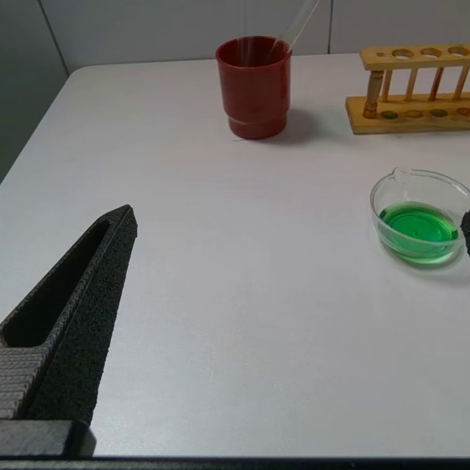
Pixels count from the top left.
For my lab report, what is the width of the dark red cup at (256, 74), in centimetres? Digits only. 7.2
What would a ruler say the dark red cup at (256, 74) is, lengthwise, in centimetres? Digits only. 11.5
